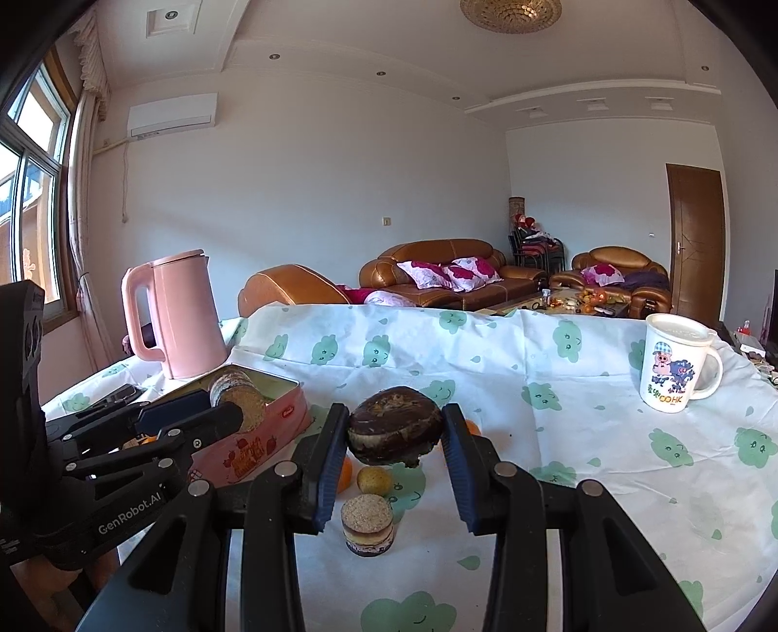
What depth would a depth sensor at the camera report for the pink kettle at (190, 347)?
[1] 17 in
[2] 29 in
[1] 17 in
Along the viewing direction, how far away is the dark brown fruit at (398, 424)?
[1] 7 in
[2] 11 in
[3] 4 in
[3] 4 in
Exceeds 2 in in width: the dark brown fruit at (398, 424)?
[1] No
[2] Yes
[1] No
